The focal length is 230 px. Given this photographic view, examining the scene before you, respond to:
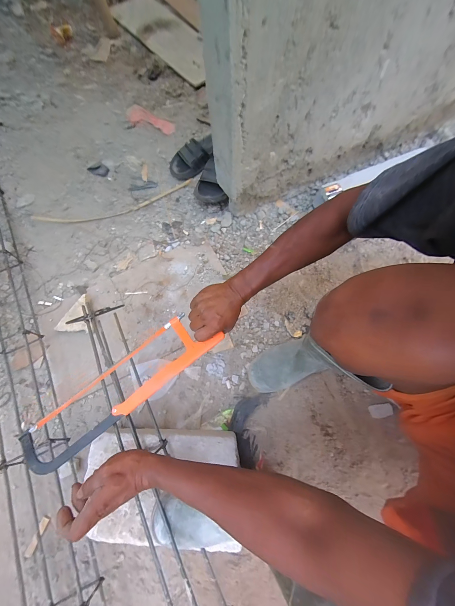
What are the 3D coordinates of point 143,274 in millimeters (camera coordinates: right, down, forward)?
(-273, -94, 757)

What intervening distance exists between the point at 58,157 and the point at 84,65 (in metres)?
0.561

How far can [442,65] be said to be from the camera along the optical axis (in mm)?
546

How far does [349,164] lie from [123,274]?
2.732 ft

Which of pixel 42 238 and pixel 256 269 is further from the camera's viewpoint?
pixel 42 238

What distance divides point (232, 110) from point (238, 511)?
0.645 meters

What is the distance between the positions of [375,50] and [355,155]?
30.7cm

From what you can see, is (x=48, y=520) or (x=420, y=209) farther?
(x=48, y=520)

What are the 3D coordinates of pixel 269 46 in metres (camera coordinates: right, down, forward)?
(0.070, -0.429, 0.389)

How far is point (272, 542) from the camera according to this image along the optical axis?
9.79 inches

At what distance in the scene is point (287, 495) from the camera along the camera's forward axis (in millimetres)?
280

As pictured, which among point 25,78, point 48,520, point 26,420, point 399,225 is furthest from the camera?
point 25,78

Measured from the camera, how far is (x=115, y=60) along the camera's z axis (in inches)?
44.22

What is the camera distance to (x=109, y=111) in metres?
0.987

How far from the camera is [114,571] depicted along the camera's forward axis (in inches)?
20.11

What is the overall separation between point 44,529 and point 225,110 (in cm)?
98.7

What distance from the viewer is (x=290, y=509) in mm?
265

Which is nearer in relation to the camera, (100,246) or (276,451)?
(276,451)

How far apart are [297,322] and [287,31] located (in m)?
0.583

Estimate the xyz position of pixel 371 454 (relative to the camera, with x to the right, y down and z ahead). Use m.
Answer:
(0.327, 0.344, 0.529)

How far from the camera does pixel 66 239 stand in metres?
0.811

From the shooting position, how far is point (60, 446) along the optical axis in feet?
1.890

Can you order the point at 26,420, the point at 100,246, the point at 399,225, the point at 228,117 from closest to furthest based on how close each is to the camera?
the point at 399,225, the point at 228,117, the point at 26,420, the point at 100,246
